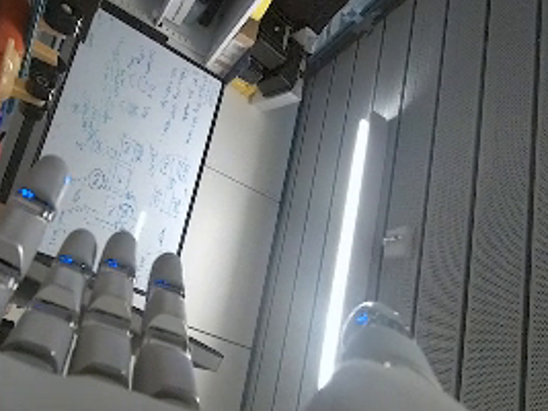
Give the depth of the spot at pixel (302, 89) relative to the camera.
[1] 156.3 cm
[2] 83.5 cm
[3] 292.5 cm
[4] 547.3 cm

[3]

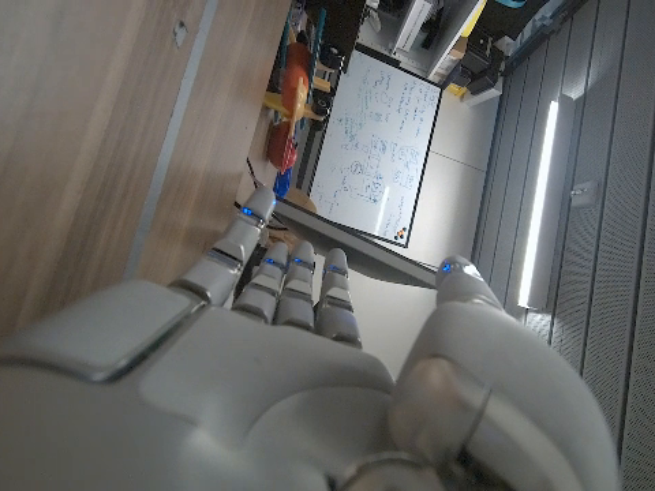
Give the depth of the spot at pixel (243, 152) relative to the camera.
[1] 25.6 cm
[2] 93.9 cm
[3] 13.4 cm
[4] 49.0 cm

[4]

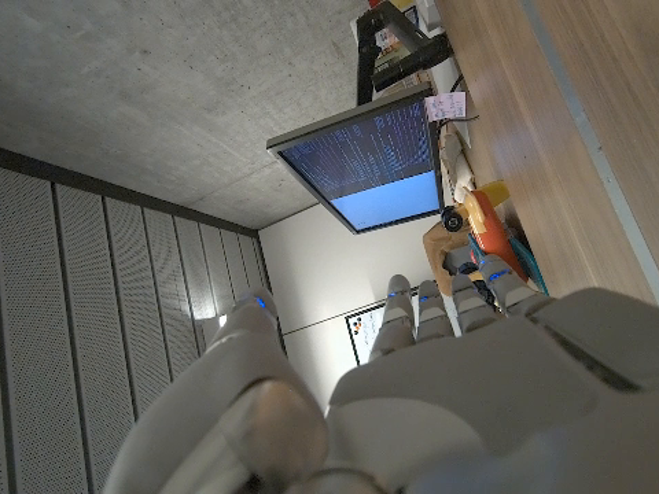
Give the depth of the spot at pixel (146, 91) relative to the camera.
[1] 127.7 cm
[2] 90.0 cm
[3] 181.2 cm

[1]

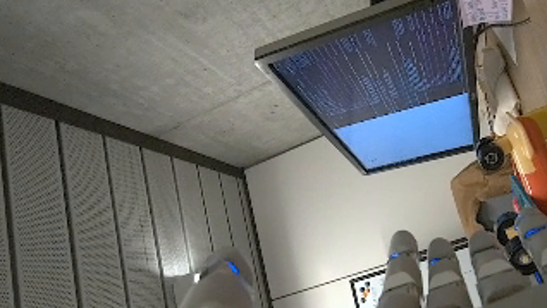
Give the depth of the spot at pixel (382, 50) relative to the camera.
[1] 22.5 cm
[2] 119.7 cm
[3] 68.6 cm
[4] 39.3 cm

[3]

